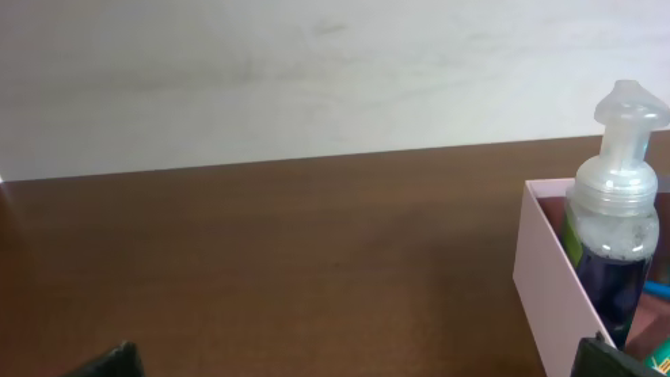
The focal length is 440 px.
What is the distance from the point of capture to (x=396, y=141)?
62.5 centimetres

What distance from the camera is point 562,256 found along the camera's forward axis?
0.250 m

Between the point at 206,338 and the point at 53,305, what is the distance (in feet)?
0.550

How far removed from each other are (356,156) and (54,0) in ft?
1.372

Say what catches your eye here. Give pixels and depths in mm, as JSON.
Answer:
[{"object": "container", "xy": [544, 282], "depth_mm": 281}, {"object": "white wall", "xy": [332, 45], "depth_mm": 570}]

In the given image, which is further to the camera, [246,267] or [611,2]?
[611,2]

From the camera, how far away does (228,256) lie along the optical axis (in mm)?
447

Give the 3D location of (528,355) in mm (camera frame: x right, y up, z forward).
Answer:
(134, -116, 291)

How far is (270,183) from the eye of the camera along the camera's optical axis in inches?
22.92

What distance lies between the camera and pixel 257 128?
0.626m

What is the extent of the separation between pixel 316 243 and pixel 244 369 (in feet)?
0.520

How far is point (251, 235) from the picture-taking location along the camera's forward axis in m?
0.476

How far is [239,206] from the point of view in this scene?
1.755 feet

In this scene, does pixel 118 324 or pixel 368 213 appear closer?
pixel 118 324

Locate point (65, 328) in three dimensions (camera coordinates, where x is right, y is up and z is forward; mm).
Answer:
(-228, -119, 380)

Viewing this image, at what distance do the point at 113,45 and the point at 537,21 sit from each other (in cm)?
53.7

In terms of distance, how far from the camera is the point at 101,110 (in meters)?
0.626

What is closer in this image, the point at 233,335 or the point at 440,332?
the point at 440,332
